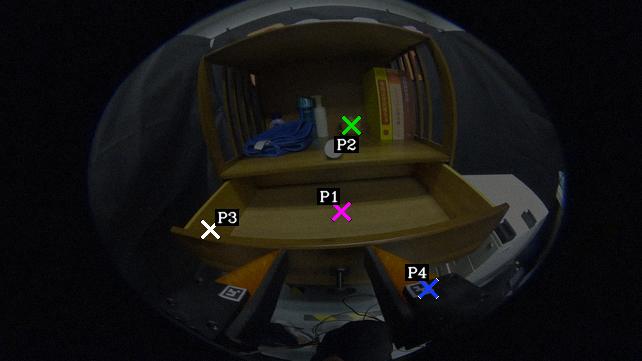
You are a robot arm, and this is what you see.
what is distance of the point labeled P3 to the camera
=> about 27.2 cm
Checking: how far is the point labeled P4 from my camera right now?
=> about 5.9 cm
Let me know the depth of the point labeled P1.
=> about 40.6 cm
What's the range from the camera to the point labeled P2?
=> about 55.6 cm
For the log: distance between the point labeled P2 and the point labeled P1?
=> about 36.5 cm
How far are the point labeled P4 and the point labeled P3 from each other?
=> about 36.8 cm
